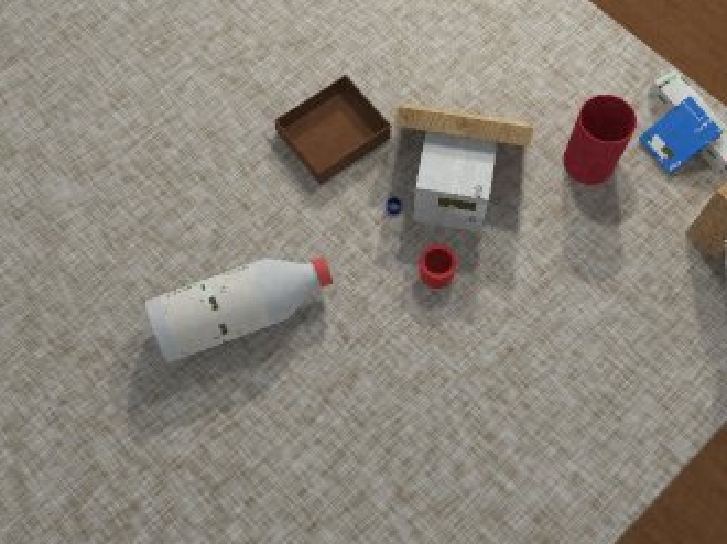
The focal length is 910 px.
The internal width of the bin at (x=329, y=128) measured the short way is 81 mm.
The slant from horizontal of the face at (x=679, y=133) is 30 degrees.
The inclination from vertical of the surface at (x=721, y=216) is 0 degrees.
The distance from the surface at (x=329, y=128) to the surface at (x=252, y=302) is 251 mm.
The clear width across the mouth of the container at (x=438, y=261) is 29 mm.
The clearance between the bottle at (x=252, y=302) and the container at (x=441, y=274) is 92 mm.
